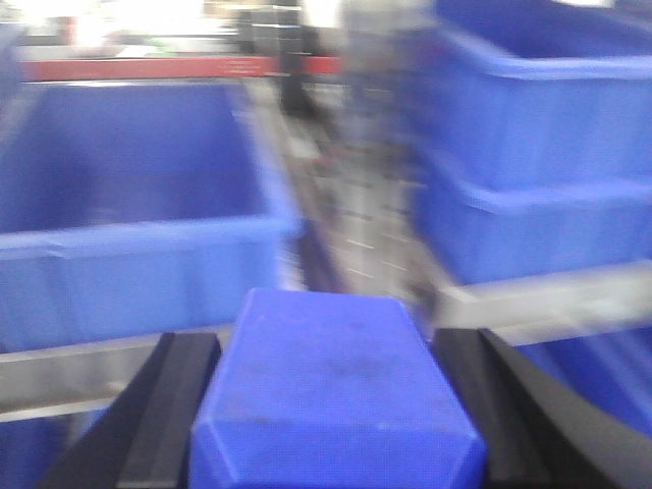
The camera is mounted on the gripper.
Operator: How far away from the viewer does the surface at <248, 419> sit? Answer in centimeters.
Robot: 7.6
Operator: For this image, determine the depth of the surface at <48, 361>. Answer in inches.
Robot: 23.1
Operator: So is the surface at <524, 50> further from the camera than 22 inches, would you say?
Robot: yes
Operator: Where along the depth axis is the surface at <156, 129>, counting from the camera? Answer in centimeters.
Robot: 95.6
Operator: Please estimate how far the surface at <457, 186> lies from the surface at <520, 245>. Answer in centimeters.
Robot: 12.0
